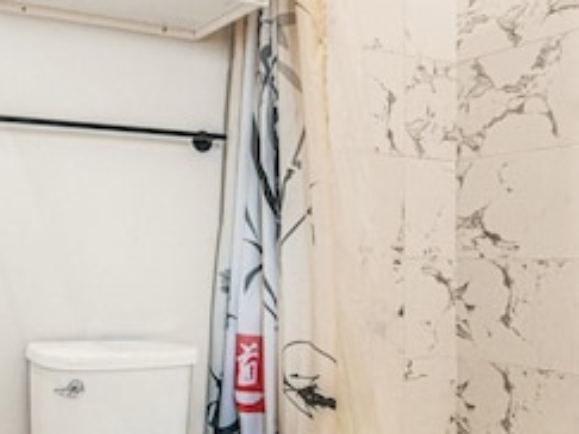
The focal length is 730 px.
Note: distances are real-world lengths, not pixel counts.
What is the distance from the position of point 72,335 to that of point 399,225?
3.33 ft

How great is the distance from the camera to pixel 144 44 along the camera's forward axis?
6.08 ft

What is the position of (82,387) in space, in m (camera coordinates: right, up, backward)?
(-0.43, -0.36, -1.47)

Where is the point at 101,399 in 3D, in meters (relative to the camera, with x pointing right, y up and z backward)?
(-0.40, -0.39, -1.49)

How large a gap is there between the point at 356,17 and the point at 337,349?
933mm

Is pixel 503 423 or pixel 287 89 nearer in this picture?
pixel 287 89

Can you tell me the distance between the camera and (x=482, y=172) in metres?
2.32

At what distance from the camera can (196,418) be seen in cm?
186

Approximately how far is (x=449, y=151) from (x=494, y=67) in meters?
0.25

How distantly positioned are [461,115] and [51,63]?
4.09 ft

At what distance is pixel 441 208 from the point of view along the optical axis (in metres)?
2.34

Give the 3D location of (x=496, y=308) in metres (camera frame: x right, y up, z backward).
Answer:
(0.56, -0.27, -2.26)

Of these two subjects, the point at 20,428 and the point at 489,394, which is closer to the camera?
the point at 20,428

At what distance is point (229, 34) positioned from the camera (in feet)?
6.55

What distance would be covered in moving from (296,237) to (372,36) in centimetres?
72

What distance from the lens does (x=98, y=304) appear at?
173 centimetres

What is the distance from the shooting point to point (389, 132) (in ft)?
7.35

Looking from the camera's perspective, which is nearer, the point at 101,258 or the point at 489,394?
the point at 101,258

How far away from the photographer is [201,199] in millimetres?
1916

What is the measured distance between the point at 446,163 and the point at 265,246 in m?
0.79

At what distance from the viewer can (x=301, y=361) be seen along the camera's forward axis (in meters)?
1.76
